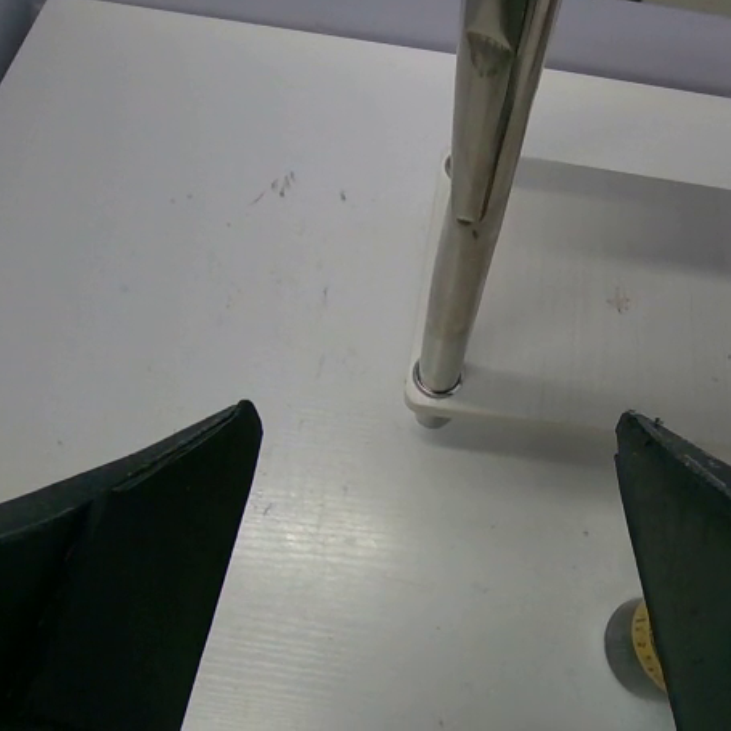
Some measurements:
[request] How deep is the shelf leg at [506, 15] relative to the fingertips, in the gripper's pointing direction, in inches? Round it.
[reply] 3
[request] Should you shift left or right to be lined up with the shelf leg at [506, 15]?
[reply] right
